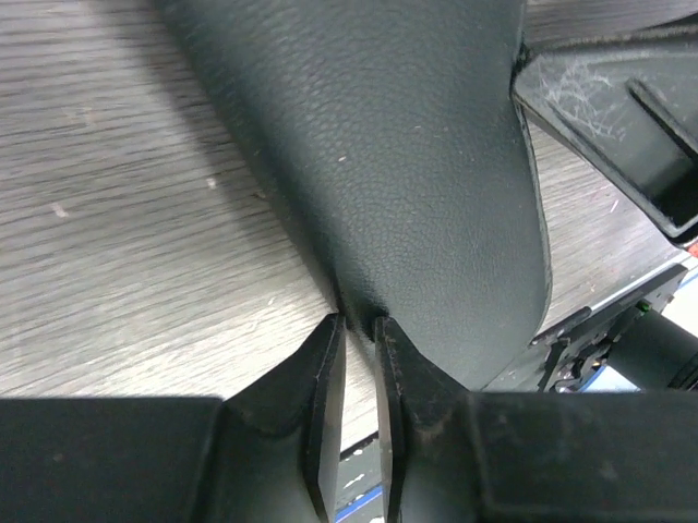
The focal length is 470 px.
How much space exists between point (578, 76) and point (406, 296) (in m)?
0.084

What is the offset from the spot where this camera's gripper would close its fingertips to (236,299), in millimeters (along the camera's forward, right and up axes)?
(1, -38, 7)

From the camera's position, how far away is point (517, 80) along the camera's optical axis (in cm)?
14.1

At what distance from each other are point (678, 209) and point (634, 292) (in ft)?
0.916

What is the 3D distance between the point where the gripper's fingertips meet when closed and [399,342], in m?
0.042

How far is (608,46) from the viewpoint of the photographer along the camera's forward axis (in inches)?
5.18

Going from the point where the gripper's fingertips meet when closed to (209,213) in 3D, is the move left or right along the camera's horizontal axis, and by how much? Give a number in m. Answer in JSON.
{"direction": "left", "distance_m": 0.040}

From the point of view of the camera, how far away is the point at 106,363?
136mm

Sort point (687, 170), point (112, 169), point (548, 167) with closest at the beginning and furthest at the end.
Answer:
point (112, 169), point (687, 170), point (548, 167)

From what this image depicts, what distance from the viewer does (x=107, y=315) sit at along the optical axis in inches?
5.03

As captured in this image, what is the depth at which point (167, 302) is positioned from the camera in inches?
5.37

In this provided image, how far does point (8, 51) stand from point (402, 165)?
88 millimetres

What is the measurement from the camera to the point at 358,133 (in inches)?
4.58

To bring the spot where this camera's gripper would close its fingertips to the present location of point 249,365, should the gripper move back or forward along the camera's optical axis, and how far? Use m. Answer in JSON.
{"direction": "forward", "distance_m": 0.022}

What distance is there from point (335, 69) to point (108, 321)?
8.9 centimetres

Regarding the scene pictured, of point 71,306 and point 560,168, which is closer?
point 71,306

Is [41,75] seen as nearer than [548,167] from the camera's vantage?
Yes

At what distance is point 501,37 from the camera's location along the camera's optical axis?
132mm

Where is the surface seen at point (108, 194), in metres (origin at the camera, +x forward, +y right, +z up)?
(0.111, -0.056, 0.016)

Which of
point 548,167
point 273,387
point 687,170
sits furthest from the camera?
point 548,167

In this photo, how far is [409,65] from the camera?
0.116m

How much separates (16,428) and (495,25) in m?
0.139

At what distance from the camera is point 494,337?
0.207 meters

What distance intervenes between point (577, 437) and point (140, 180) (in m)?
0.109

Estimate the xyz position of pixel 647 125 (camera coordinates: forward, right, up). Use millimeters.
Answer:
(143, 94, 43)

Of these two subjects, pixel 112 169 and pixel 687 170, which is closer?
pixel 112 169

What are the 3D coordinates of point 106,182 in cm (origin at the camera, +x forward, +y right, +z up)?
(10.9, -5.5, 1.8)
